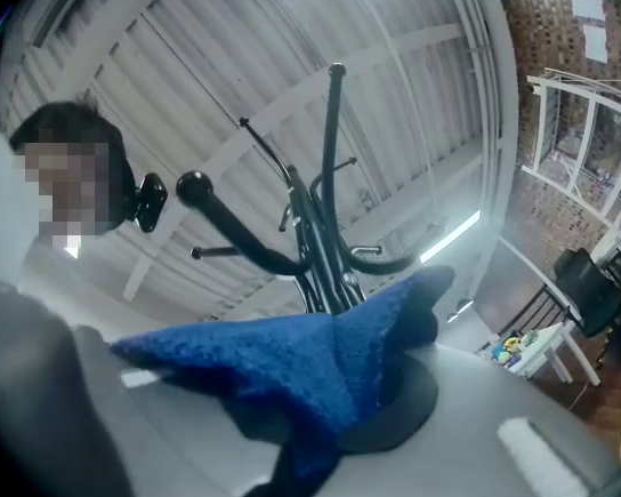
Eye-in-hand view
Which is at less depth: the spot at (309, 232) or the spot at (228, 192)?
The spot at (309, 232).
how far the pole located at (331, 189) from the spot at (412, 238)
Approx. 3.07 meters.
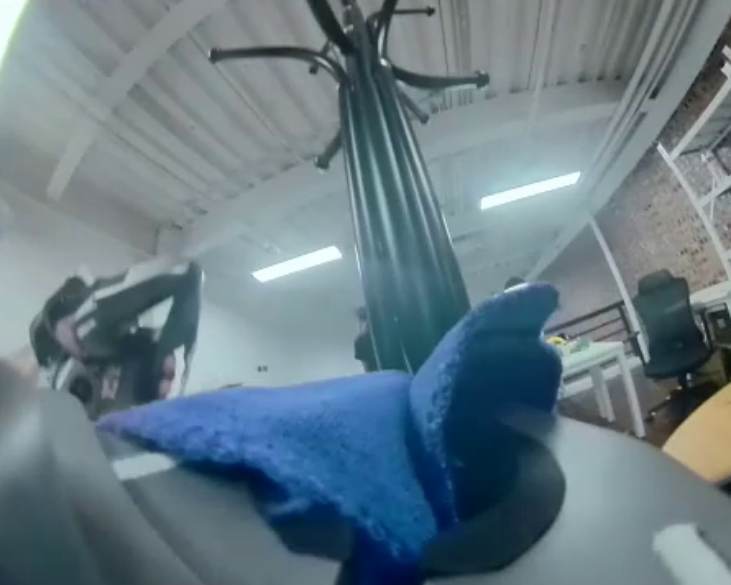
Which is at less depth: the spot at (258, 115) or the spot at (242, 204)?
The spot at (258, 115).
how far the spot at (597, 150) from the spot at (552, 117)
Approx. 1.02 meters.
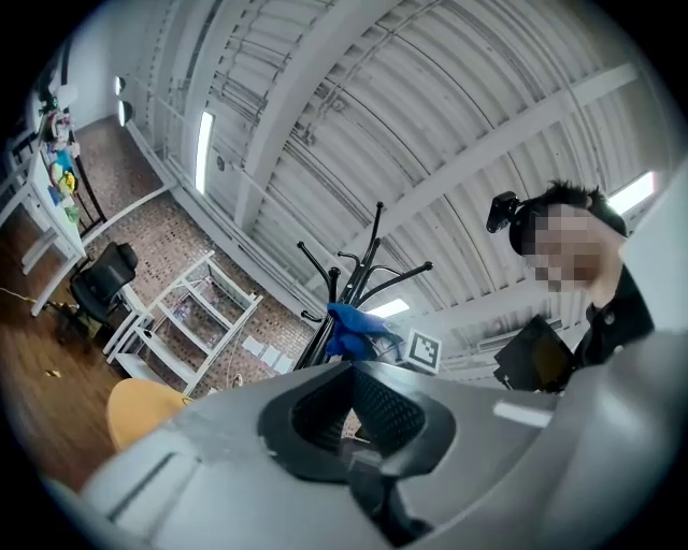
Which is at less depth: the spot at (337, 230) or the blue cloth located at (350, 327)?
The blue cloth located at (350, 327).
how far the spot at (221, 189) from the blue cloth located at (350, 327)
Approx. 3.50 meters.
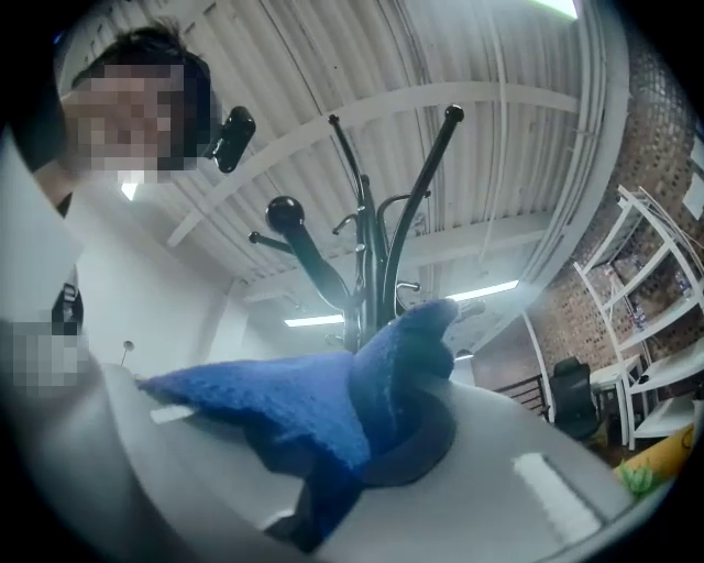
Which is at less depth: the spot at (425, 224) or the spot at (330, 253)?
The spot at (425, 224).
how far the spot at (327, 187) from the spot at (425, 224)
Approx. 1.26 meters.
